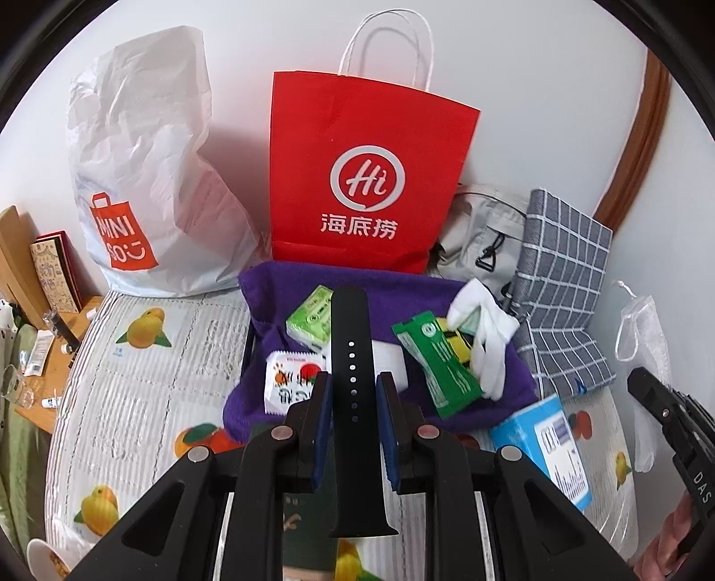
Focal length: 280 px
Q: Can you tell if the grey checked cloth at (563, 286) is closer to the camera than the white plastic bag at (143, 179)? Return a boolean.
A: false
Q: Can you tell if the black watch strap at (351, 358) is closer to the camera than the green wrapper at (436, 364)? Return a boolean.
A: true
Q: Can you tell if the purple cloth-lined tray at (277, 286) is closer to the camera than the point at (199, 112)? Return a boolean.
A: false
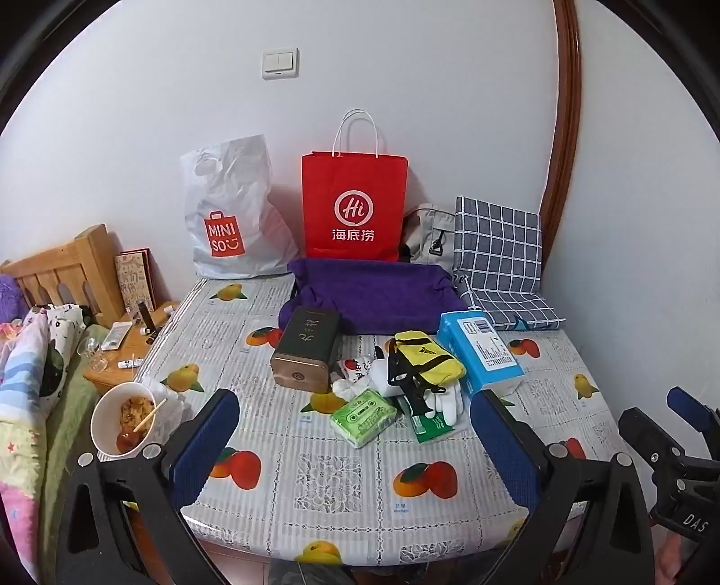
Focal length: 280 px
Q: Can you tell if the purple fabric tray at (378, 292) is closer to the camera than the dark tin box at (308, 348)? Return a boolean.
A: false
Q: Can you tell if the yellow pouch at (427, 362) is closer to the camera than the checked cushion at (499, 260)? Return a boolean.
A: true
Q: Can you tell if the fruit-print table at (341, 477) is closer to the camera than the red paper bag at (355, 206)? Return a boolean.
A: true
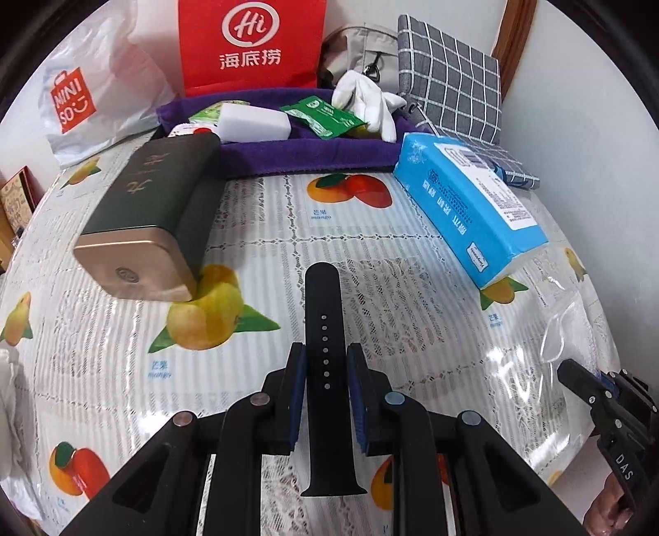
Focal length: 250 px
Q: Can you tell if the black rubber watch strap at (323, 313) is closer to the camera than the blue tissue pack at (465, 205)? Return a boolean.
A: true
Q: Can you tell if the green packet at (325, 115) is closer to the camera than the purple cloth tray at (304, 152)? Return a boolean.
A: false
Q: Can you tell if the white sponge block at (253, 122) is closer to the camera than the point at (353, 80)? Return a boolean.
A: true
